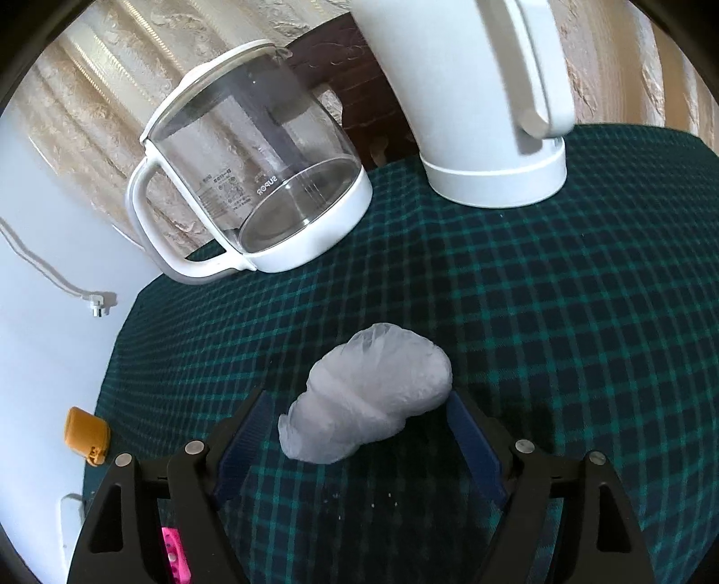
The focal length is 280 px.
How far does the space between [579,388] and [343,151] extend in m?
0.228

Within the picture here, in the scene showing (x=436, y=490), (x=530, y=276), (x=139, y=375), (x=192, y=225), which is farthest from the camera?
(x=192, y=225)

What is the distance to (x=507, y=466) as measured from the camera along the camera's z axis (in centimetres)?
6.3

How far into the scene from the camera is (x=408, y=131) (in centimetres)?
36.2

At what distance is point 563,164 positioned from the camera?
0.140 m

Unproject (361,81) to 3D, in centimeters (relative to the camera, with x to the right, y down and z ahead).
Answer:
(0.1, -35.1, 30.4)

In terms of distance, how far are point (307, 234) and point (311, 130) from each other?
0.086 meters

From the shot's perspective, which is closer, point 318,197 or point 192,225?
point 318,197

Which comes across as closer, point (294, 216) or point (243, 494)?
point (243, 494)

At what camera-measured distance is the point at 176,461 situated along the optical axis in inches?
2.38

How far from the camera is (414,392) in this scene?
10.4cm

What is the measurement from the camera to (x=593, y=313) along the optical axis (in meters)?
0.105

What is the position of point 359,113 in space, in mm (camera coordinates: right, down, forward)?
(-3, -319, 352)

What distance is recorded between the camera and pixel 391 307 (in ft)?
0.545

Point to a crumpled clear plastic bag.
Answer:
[369, 395]

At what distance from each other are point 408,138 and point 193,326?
0.410 metres

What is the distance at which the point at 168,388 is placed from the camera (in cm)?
24.3

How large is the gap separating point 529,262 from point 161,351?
402 mm
